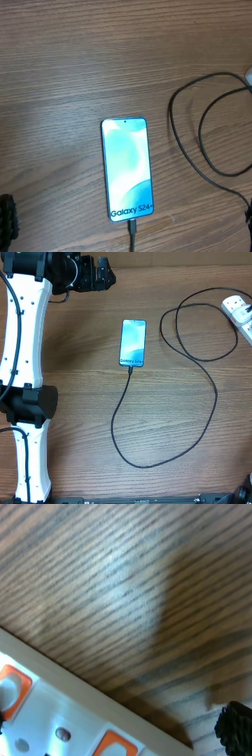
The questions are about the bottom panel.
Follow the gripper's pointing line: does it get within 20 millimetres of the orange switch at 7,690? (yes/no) no
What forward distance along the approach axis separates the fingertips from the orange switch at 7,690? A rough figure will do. 7 millimetres
